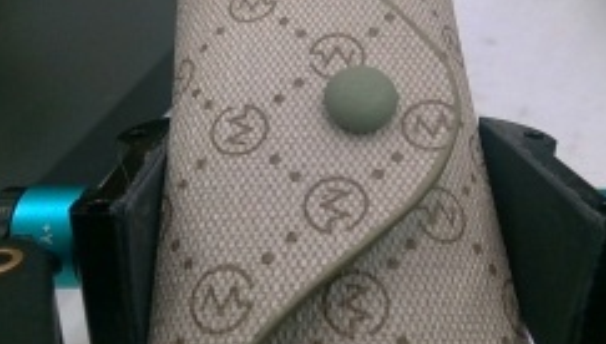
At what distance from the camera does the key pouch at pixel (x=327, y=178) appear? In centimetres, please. From the viewpoint of this photo, the key pouch at pixel (x=327, y=178) is 7.2 cm away.
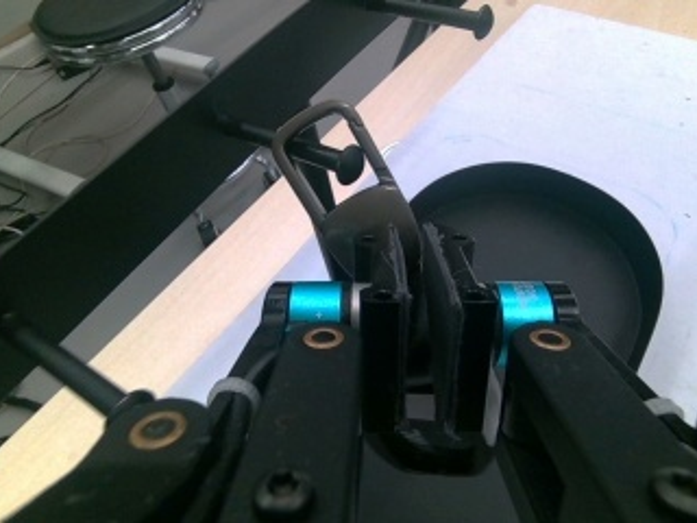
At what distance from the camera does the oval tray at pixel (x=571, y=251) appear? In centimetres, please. From the viewpoint of this photo, the oval tray at pixel (x=571, y=251) is 29.0 cm away.
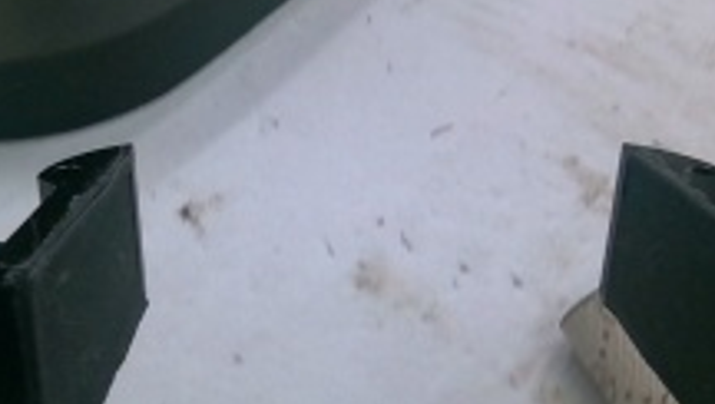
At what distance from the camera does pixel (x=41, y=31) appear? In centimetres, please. From the viewpoint of this photo, pixel (x=41, y=31) is 22.3 cm away.
